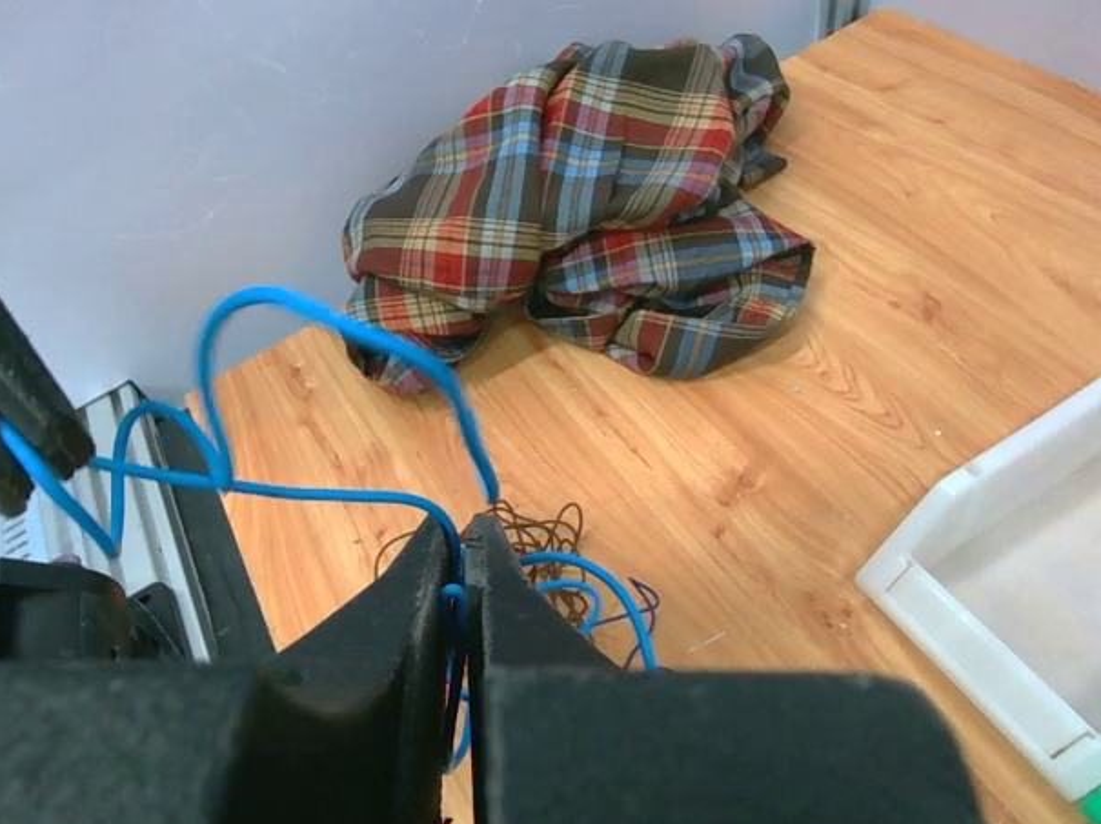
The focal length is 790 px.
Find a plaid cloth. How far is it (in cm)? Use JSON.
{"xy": [565, 208], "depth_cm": 49.1}
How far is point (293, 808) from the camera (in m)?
0.044
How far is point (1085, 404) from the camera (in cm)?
35.5
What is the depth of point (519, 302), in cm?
59.0
